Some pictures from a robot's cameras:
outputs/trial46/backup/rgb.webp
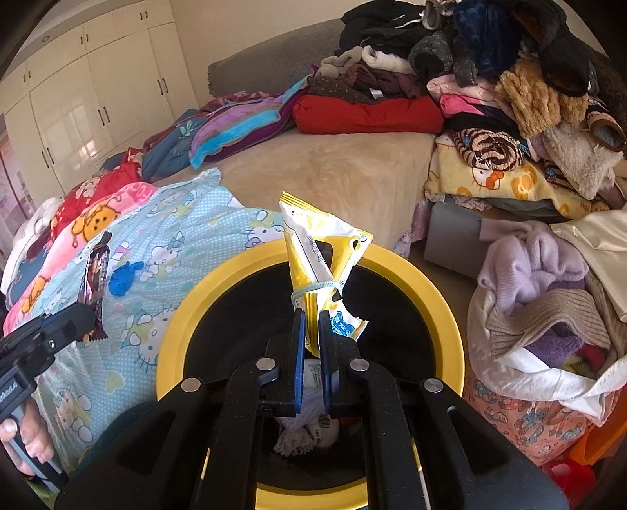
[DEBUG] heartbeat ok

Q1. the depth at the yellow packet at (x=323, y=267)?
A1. About 14.6 centimetres.

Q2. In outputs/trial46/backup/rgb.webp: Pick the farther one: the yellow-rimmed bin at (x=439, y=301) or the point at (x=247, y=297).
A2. The point at (x=247, y=297).

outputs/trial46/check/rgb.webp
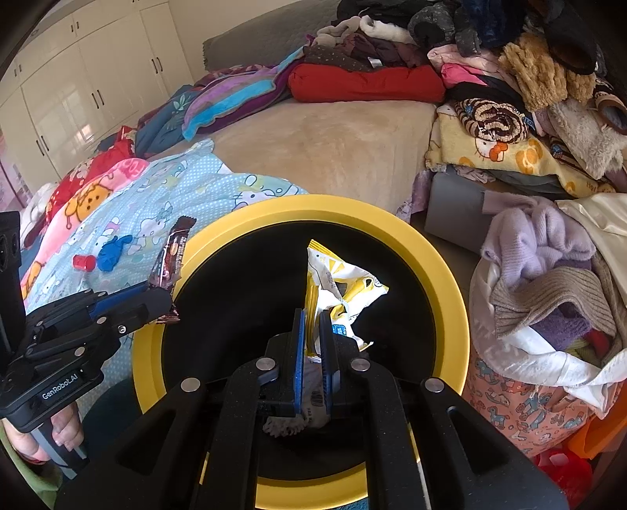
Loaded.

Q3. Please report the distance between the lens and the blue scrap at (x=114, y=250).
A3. About 30.5 centimetres.

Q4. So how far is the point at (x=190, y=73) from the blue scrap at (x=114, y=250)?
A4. About 314.7 centimetres.

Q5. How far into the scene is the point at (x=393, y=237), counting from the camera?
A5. About 20.2 centimetres.

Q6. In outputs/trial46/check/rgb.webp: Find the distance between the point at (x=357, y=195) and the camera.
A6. About 43.8 centimetres.

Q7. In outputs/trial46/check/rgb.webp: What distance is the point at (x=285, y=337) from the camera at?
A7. About 9.6 centimetres.

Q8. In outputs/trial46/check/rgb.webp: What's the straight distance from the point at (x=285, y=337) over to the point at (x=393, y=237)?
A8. About 14.4 centimetres.

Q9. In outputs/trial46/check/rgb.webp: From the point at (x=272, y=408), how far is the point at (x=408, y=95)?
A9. About 78.3 centimetres.

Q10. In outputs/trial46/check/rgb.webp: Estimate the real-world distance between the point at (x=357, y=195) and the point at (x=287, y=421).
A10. About 38.9 centimetres.

